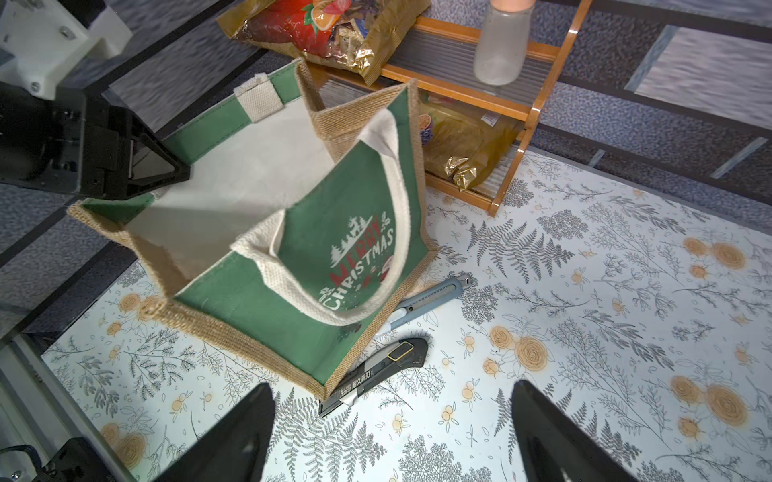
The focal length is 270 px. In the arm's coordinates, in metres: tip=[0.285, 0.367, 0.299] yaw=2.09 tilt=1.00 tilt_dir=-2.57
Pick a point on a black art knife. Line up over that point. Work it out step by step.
Black art knife: at (379, 369)
Going straight down, the gripper lands at: (409, 409)
Error right in the picture ~ -0.036 m
Error up in the picture ~ 0.041 m
Picture right, in the arm's axes = (cos(yaw), sin(yaw)) = (cos(2.09), sin(2.09)) = (-0.496, 0.868)
Picture up, in the arm's axes = (-sin(yaw), cos(yaw)) = (-0.868, -0.496)
Move = error right * picture right + error up * picture up = -0.036 * (-0.496, 0.868) + 0.041 * (-0.868, -0.496) = (-0.018, -0.052) m
Target = tip + move = (0.285, 0.367) + (-0.018, -0.052) = (0.267, 0.315) m
Length of the move = sqrt((-0.018)**2 + (-0.052)**2) = 0.055 m
Lined up already (within 0.02 m)? 0.055 >= 0.02, so no
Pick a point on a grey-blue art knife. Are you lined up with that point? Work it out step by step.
Grey-blue art knife: at (425, 303)
Going straight down, the gripper lands at: (409, 409)
Error right in the picture ~ 0.028 m
Error up in the picture ~ 0.125 m
Picture right, in the arm's axes = (cos(yaw), sin(yaw)) = (cos(2.09), sin(2.09)) = (-0.496, 0.868)
Picture up, in the arm's axes = (-sin(yaw), cos(yaw)) = (-0.868, -0.496)
Move = error right * picture right + error up * picture up = 0.028 * (-0.496, 0.868) + 0.125 * (-0.868, -0.496) = (-0.122, -0.038) m
Target = tip + move = (0.285, 0.367) + (-0.122, -0.038) = (0.163, 0.329) m
Length of the move = sqrt((-0.122)**2 + (-0.038)**2) = 0.128 m
Lined up (within 0.02 m)? 0.128 >= 0.02, so no
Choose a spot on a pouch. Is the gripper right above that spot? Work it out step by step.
Pouch: at (251, 301)
Going straight down, the gripper lands at: (409, 409)
Error right in the picture ~ -0.099 m
Error up in the picture ~ 0.056 m
Picture right, in the arm's axes = (cos(yaw), sin(yaw)) = (cos(2.09), sin(2.09)) = (-0.496, 0.868)
Picture up, in the arm's axes = (-sin(yaw), cos(yaw)) = (-0.868, -0.496)
Move = error right * picture right + error up * picture up = -0.099 * (-0.496, 0.868) + 0.056 * (-0.868, -0.496) = (0.000, -0.114) m
Target = tip + move = (0.285, 0.367) + (0.000, -0.114) = (0.285, 0.253) m
Length of the move = sqrt(0.000**2 + (-0.114)**2) = 0.114 m
Lined up (within 0.02 m)? 0.114 >= 0.02, so no
